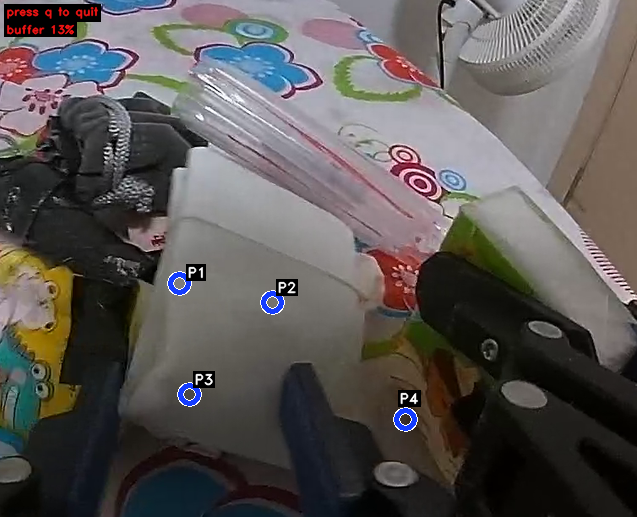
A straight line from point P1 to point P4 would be 88 millimetres long.
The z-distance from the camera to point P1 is 123 millimetres.
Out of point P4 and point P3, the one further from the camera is point P4.
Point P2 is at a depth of 134 millimetres.
